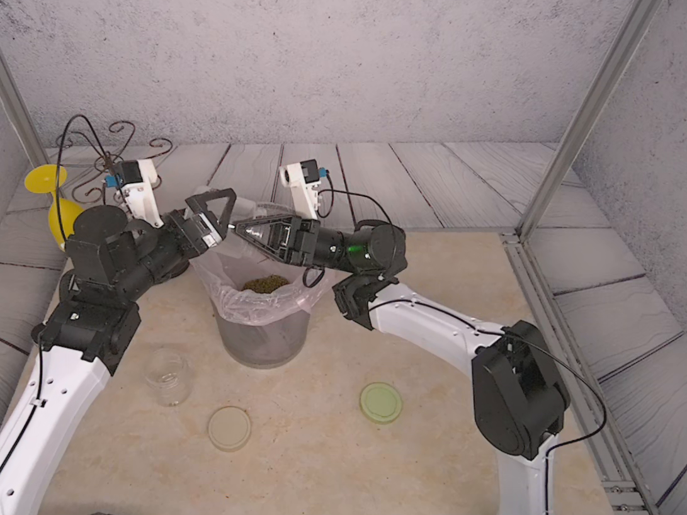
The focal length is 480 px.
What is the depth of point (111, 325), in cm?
50.0
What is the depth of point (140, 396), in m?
0.945
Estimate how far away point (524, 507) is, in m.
0.593
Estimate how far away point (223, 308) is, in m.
0.787
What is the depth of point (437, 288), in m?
1.114
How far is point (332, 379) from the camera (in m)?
0.967
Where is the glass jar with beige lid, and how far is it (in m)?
(170, 383), 0.867 m
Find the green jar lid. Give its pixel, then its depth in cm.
(379, 401), 92.6 cm
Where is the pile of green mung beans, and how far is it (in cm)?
(272, 282), 102.8 cm
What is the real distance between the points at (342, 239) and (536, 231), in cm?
80.8
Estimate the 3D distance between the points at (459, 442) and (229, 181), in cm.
75.4
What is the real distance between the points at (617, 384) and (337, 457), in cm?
58.8
